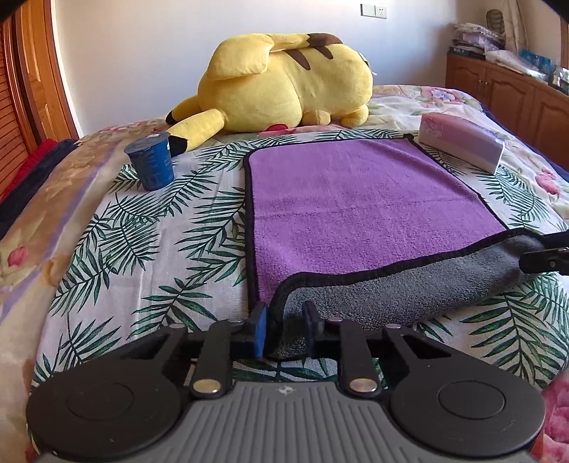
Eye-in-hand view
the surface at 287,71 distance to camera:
429 mm
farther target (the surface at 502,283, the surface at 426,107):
the surface at 426,107
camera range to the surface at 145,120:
640 mm
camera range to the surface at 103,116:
1134 mm
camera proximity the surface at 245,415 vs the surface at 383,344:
the surface at 245,415
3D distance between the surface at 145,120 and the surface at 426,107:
834 mm
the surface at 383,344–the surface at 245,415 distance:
59 mm
